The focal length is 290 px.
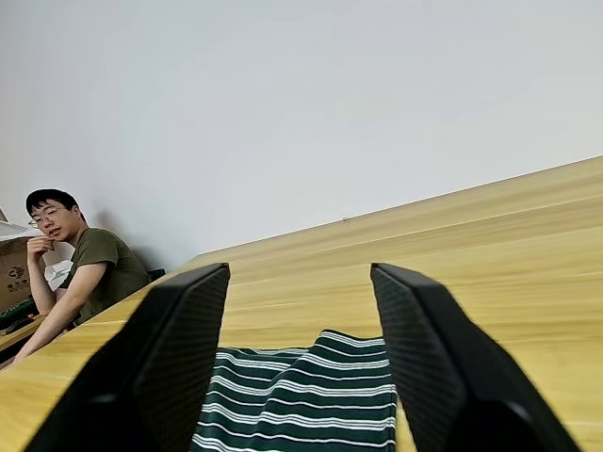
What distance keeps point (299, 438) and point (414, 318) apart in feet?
0.751

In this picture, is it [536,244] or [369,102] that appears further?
[369,102]

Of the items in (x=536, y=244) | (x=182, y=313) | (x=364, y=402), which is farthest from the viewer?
(x=536, y=244)

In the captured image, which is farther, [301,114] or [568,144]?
[301,114]

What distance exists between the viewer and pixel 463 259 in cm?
41.7

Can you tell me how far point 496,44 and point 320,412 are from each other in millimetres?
726

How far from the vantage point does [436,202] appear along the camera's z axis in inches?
26.82

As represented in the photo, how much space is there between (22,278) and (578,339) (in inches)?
68.62

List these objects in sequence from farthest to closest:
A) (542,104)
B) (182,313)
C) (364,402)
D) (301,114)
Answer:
(301,114), (542,104), (364,402), (182,313)

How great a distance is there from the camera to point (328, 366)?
307 millimetres

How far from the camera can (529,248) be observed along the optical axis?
38.6 centimetres

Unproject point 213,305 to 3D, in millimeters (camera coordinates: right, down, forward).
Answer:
(-27, 20, 89)

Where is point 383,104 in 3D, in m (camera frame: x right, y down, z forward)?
(0.197, -0.330, 0.685)

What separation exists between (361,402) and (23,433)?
1.722ft

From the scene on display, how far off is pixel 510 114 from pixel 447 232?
32.3cm

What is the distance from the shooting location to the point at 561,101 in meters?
0.564

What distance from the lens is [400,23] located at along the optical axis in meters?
0.602

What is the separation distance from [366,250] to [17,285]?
1477 millimetres

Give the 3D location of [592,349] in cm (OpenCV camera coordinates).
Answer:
(24.2, 8.9, 23.4)

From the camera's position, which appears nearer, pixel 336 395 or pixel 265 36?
pixel 336 395

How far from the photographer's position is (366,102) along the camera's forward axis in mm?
697

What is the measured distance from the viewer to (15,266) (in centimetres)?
120.5

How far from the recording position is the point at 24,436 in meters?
0.410
